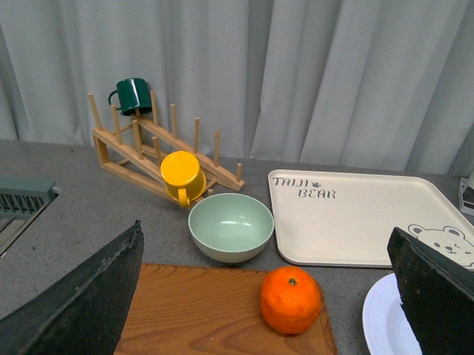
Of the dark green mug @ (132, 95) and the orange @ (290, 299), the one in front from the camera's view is the orange.
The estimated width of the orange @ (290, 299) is 0.07 m.
